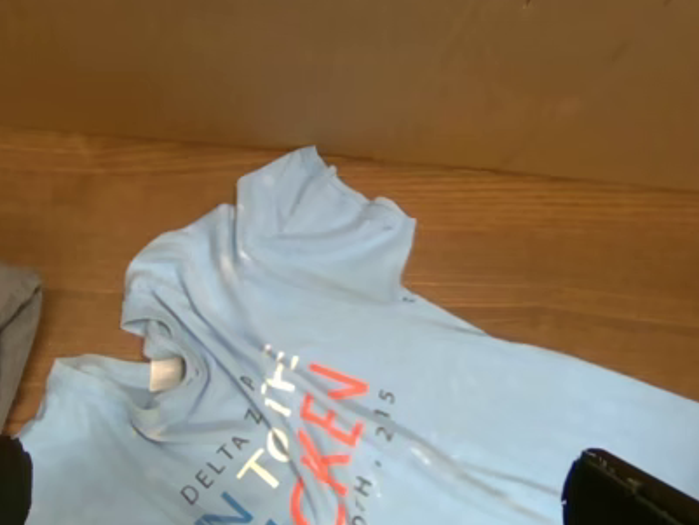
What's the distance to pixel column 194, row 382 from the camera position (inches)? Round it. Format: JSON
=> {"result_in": 19}
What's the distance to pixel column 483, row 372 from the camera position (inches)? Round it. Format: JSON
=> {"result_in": 22}
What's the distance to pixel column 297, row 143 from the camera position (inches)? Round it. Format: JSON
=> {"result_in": 23}
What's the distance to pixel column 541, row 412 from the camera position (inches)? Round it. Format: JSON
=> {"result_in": 22}
